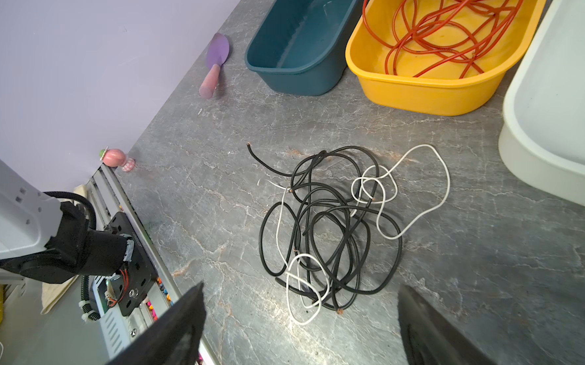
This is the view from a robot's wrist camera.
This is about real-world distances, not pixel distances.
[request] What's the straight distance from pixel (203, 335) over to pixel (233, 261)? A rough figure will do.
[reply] 4 inches
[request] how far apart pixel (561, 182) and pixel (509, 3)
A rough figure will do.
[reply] 9 inches
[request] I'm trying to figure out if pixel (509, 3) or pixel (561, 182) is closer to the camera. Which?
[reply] Pixel (561, 182)
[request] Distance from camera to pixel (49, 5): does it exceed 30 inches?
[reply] No
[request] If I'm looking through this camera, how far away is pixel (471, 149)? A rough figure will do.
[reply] 9 inches
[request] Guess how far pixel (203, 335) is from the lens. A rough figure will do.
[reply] 12 inches
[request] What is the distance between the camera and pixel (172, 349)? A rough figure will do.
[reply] 3 inches
